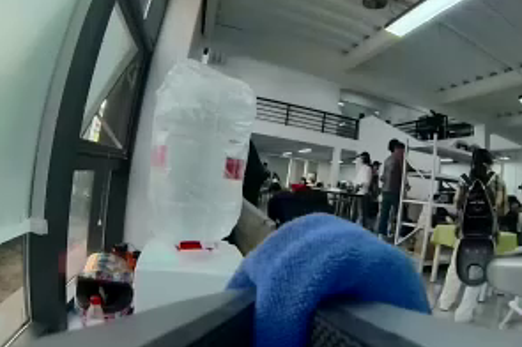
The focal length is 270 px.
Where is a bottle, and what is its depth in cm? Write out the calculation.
Location: (204, 110)
Opposite edges: (190, 240), (209, 67)
Size in pixels = sqrt((209 - 190)^2 + (240 - 67)^2) = 174 px
Actual size: about 40.4 cm
Distance from the camera = focal length * actual size / size in pixels = 270 * 40.4 / 174 = 62.7 cm
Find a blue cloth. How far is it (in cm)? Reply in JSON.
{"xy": [319, 259], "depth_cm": 9.2}
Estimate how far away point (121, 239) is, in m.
1.63
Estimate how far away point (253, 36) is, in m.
3.21
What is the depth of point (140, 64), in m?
1.66
